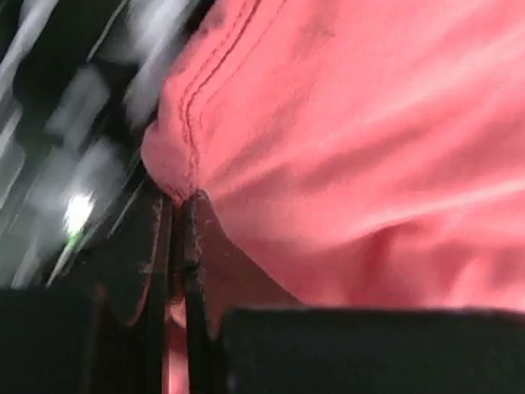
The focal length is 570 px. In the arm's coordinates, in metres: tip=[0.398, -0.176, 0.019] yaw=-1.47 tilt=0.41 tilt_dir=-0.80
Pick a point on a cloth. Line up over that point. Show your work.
Cloth: at (407, 102)
Where the gripper would land: (180, 200)
Offset right in the picture ≈ 0.061 m
Offset up in the picture ≈ 0.022 m
Picture right, in the arm's axes = (cos(yaw), sin(yaw)) = (cos(-1.47), sin(-1.47)) = (0.101, -0.995)
Picture up, in the arm's axes = (-sin(yaw), cos(yaw)) = (0.995, 0.101)
Move = offset right × picture right + offset up × picture up = 0.061 × (0.101, -0.995) + 0.022 × (0.995, 0.101) = (0.028, -0.058) m
Goal = tip + move = (0.398, -0.176) + (0.028, -0.058) = (0.426, -0.234) m
Length of the move = √(0.028² + (-0.058)²) = 0.064 m
Already lined up (within 0.02 m)? 0.064 ≥ 0.02, so no
